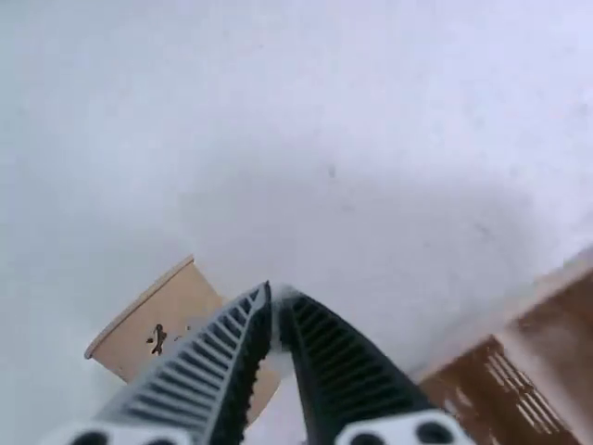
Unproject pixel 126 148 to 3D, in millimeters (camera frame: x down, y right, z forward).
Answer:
(-43, -99, 261)

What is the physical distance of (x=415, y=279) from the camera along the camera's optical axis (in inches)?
9.78

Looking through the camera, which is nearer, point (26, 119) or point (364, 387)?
point (364, 387)

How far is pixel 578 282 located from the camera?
0.236 m

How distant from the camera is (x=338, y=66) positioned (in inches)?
9.65

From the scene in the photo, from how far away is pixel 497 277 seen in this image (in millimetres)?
242

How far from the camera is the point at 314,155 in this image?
0.830 ft

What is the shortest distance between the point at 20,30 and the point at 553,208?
328mm

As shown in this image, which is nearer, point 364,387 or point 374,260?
point 364,387

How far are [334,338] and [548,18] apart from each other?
0.229 m

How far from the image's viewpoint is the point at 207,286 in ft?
0.759

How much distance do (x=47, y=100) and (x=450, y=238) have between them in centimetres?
25.5

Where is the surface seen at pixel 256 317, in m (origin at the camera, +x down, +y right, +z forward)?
(0.029, -0.009, 0.123)

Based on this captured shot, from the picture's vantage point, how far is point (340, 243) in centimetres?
25.3

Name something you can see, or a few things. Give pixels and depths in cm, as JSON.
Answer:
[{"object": "tipped cup", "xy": [158, 332], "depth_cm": 20.4}]

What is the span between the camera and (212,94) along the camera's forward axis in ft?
0.833

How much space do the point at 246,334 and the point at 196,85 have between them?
0.605ft
